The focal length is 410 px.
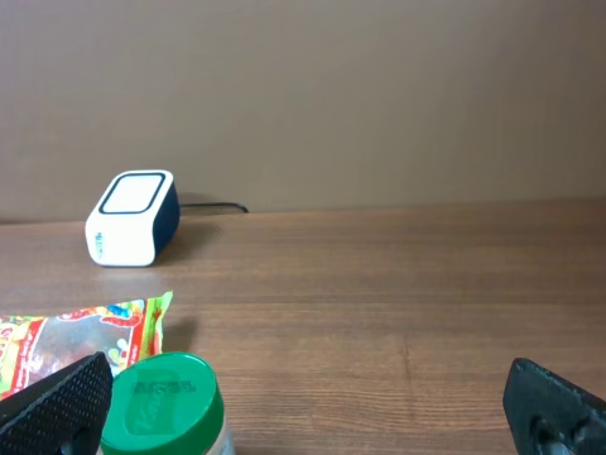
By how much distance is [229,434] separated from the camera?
9.44 inches

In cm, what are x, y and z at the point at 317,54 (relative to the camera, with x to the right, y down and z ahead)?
(1.9, -22.5, 53.3)

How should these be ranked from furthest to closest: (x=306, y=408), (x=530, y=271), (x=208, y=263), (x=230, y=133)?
(x=230, y=133), (x=208, y=263), (x=530, y=271), (x=306, y=408)

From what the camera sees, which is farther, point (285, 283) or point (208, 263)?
point (208, 263)

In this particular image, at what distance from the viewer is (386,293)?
427 millimetres

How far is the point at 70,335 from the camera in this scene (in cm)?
31.9

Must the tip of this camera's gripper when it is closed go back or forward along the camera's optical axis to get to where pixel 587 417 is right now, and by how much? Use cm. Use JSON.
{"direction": "back", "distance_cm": 2.8}

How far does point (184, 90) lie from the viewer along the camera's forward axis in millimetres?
563

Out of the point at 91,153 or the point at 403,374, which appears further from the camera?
the point at 91,153

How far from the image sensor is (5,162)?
2.057ft

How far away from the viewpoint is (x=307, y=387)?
12.76 inches

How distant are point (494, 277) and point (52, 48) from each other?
2.050 ft

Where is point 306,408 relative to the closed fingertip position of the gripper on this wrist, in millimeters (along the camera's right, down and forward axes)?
(1, 101, 211)

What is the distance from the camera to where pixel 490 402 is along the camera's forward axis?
298 millimetres

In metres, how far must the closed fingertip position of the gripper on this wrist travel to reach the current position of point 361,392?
0.244

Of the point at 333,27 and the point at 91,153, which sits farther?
the point at 91,153

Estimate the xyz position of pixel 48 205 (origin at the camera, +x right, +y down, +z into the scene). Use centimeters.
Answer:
(-40.8, -3.5, 65.7)

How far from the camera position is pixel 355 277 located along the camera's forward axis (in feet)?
1.501

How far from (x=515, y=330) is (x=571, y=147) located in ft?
1.134

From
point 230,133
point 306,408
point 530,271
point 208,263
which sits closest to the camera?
point 306,408

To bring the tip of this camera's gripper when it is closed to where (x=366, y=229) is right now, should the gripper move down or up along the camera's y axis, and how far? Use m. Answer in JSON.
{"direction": "up", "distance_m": 0.032}

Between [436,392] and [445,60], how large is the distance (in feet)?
1.359

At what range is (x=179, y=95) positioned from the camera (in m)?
0.566

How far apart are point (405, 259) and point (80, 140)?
495mm

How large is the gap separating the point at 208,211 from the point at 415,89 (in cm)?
35.4

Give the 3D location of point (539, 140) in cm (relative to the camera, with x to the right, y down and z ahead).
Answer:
(33.3, -12.2, 56.8)

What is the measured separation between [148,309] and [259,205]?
301 mm
